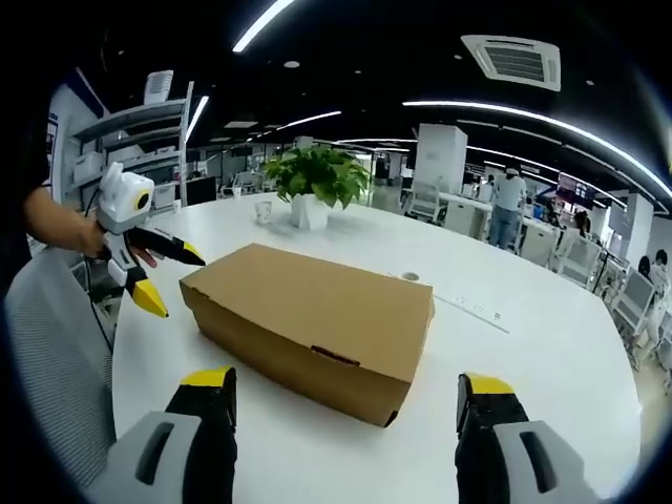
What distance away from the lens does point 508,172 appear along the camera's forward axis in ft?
6.113

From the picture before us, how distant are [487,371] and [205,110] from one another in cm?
617.3

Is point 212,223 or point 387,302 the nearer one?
point 387,302

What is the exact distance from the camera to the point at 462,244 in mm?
780

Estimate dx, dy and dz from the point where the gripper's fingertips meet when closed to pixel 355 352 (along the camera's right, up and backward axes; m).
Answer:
(-0.004, -0.009, -0.036)

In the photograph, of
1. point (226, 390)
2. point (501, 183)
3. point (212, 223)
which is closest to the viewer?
point (226, 390)

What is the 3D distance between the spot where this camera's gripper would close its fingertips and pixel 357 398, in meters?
0.073

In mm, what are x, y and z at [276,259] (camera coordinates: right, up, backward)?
(-100, 14, -307)

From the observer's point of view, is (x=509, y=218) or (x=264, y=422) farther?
(x=509, y=218)

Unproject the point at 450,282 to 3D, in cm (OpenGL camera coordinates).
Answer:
(24.2, -3.1, -47.4)

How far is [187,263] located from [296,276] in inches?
7.00

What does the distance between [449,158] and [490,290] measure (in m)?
5.027

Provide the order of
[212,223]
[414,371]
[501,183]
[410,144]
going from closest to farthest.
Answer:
[414,371] < [212,223] < [501,183] < [410,144]

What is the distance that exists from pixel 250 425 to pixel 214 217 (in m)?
1.019

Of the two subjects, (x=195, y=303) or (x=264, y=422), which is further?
(x=195, y=303)

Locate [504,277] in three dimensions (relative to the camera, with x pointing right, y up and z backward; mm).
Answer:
(455, -23, -523)

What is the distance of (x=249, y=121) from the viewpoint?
4470 mm

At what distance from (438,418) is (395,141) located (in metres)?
6.238

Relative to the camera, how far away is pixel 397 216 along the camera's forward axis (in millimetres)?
1106

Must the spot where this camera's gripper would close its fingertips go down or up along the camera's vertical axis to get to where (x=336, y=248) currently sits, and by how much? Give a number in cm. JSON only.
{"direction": "up", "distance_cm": 11.5}

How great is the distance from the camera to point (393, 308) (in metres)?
0.221

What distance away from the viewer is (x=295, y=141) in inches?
223.26

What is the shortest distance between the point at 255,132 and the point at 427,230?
6602 millimetres

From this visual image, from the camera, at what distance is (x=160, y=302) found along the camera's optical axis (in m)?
0.169

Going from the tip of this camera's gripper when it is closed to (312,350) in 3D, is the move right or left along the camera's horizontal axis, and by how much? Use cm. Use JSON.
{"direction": "left", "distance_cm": 3.8}

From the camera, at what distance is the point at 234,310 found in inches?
7.82

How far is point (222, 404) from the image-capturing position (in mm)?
68
